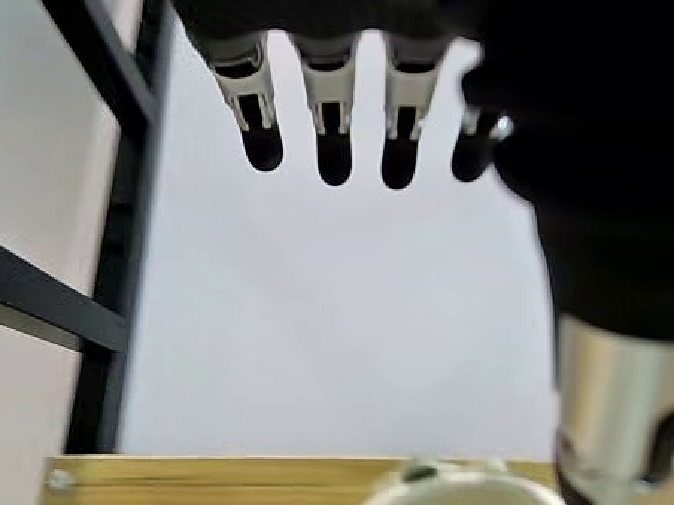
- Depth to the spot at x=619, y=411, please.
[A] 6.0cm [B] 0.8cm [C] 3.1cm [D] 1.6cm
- A
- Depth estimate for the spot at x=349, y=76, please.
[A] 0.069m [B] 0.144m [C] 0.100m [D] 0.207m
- B
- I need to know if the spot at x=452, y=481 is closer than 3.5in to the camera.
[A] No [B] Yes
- A
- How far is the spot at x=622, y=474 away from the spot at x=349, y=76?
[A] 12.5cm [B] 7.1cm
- A
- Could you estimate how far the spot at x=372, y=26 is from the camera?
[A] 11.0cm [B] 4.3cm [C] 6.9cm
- C
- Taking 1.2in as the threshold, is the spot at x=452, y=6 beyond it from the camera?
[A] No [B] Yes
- B
